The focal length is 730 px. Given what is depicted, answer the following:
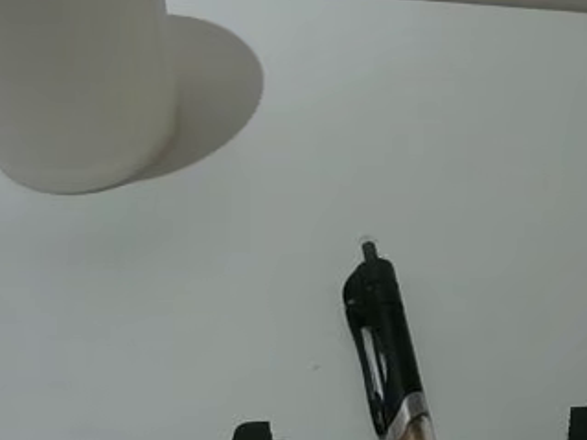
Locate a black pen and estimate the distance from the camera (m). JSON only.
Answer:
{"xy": [396, 400], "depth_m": 0.184}

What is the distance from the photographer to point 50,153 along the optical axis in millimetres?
238

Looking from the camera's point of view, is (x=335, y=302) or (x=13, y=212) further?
(x=13, y=212)

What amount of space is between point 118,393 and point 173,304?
0.030 metres

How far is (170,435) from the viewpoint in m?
0.203

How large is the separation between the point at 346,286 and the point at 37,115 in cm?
10.3

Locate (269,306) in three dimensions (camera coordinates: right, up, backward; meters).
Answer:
(-0.007, -0.026, -0.221)

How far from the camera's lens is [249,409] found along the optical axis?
0.670ft

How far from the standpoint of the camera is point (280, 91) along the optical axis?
0.900 feet

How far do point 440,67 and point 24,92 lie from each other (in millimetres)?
145

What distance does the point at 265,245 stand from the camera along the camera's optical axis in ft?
0.768

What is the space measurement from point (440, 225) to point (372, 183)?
0.028 metres

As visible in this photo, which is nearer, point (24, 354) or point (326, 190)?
point (24, 354)

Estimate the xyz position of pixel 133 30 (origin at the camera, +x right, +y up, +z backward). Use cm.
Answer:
(-4.6, 5.5, -22.0)

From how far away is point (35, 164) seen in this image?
0.797 feet

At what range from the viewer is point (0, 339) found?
224 millimetres

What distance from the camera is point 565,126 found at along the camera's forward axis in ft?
0.828

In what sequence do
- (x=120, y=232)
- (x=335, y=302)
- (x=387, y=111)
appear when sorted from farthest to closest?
1. (x=387, y=111)
2. (x=120, y=232)
3. (x=335, y=302)
